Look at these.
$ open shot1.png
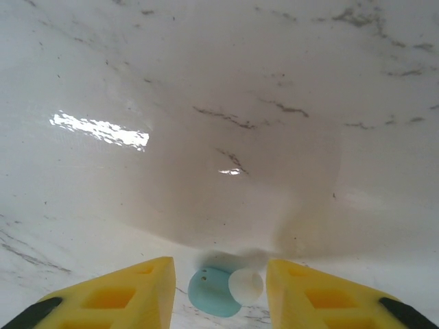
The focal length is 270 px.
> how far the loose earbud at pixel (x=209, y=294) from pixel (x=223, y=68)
7.5 centimeters.
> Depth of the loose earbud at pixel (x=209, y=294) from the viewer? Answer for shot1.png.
9.5 centimeters.
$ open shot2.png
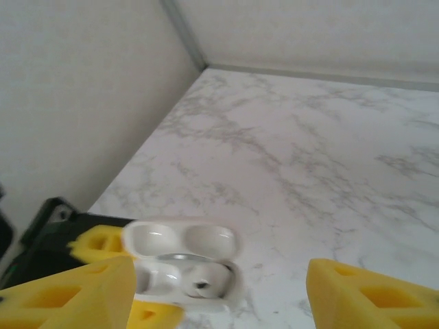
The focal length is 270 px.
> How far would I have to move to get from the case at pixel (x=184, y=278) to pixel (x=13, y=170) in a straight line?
63.7 centimeters.
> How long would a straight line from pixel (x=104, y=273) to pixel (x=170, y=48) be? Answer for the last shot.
83.2 centimeters.
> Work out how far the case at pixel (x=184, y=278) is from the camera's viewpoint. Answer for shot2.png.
13.0 centimeters.
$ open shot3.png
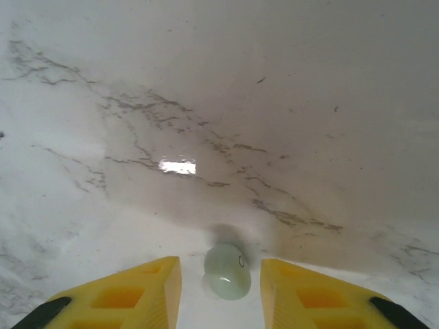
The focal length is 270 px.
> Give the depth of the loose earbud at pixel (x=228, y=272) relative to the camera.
9.5 centimeters.
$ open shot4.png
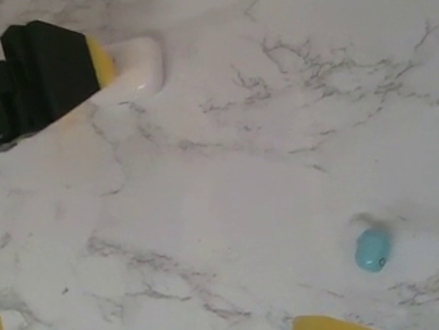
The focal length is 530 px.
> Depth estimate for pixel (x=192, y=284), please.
33.3 centimeters.
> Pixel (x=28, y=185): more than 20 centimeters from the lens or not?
Yes.
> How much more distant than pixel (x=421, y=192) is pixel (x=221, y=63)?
5.6 centimeters.
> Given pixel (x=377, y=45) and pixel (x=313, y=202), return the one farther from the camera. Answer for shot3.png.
Pixel (x=313, y=202).
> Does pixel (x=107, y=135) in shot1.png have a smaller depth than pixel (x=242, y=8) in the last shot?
Yes.
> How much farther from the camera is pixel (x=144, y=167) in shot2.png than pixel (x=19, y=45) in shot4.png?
41.5 centimeters.
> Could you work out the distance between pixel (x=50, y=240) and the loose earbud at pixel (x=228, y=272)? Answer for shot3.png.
10.0 centimeters.
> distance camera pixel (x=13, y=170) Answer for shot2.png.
59.1 centimeters.
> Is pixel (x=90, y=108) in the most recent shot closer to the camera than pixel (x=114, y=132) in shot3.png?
No.
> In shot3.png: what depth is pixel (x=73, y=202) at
11.9 centimeters.
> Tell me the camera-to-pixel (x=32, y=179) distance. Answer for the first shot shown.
9.1 centimeters.
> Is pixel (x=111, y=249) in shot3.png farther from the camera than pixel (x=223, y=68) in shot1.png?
Yes.
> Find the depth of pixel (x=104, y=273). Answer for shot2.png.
7.6 centimeters.
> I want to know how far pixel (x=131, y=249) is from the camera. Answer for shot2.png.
13.7 centimeters.
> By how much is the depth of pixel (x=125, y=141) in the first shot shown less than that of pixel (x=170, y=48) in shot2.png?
72.6 centimeters.
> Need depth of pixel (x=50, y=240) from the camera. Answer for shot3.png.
13.9 centimeters.
